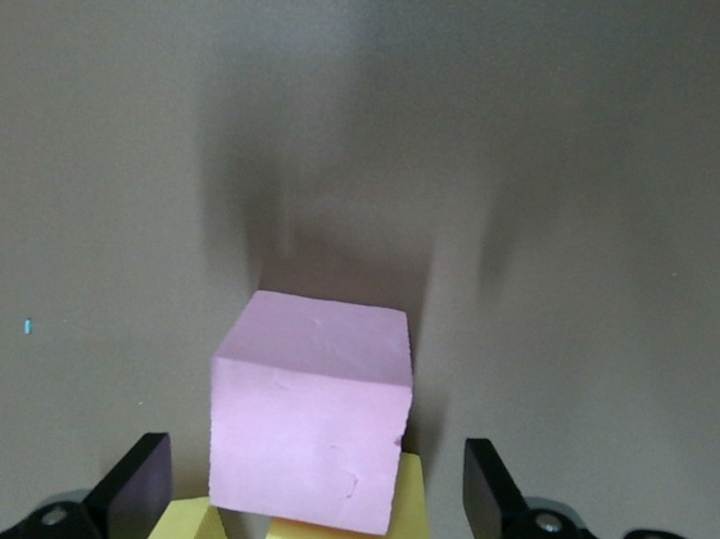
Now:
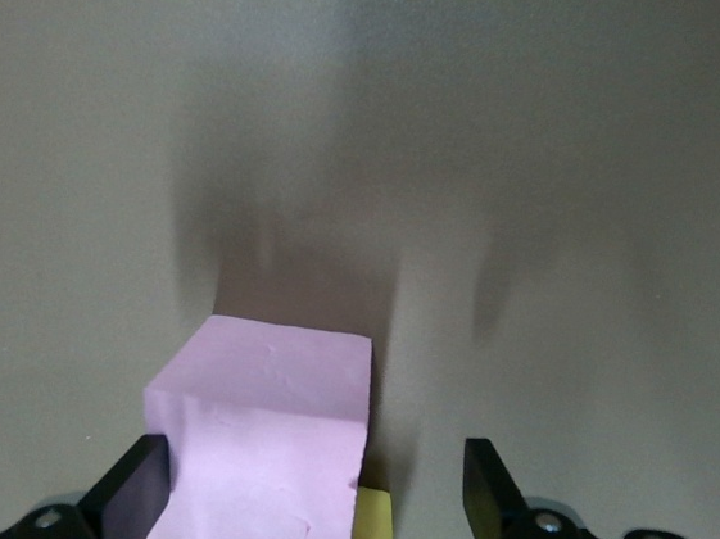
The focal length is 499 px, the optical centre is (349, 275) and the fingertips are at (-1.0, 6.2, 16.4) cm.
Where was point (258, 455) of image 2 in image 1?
[313, 416]
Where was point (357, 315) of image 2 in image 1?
[392, 290]
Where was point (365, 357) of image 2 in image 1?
[402, 329]
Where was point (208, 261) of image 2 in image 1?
[249, 240]
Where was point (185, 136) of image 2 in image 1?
[212, 119]
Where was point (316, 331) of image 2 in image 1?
[355, 306]
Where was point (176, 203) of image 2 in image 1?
[211, 185]
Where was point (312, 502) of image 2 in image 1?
[360, 458]
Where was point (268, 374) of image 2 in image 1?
[318, 344]
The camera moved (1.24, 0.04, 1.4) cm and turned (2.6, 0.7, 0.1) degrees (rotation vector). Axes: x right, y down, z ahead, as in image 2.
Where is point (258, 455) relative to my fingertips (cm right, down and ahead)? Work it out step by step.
Same point in image 1: (313, 416)
Lens distortion: small
Without the rotation = (313, 416) rotated by (-2.6, -0.7, -0.1) degrees = (307, 441)
Disparity in x = 307 - 258 = 49 px
Pixels from centre = 307 - 349 = -42 px
Depth = (focal length * move right - pixels from centre * move ahead) / disparity = (499 * 1.24 - (-42) * 1.4) / 49 = (618.76 - (-58.8)) / 49 = 677.56 / 49 = 13.8 cm
Right of the camera = (x - centre x) * depth / focal length = (258 - 349) * 13.8 / 499 = -2.5 cm
Down from the camera = (y - centre y) * depth / focal length = (455 - 275) * 13.8 / 499 = 5.0 cm
From the fingertips = (right, down, depth) - fingertips = (-2.5, 5.0, 13.8) - (-1.0, 6.2, 16.4) = (-1.5, -1.2, -2.6) cm
Is that point where the fingertips would close? maybe
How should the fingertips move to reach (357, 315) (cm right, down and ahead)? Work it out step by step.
Same point in image 1: (392, 290)
Lens distortion: small
Without the rotation = (392, 290) rotated by (-2.6, -0.7, -0.1) degrees = (386, 313)
Disparity in x = 386 - 357 = 29 px
Pixels from centre = 386 - 349 = 37 px
Depth = (focal length * move right - pixels from centre * move ahead) / disparity = (499 * 1.24 - 37 * 1.4) / 29 = (618.76 - 51.8) / 29 = 566.96 / 29 = 19.6 cm
Right of the camera = (x - centre x) * depth / focal length = (357 - 349) * 19.6 / 499 = 0.3 cm
Down from the camera = (y - centre y) * depth / focal length = (315 - 275) * 19.6 / 499 = 1.6 cm
From the fingertips = (right, down, depth) - fingertips = (0.3, 1.6, 19.6) - (-1.0, 6.2, 16.4) = (1.3, -4.6, 3.2) cm
Is that point where the fingertips would close? no
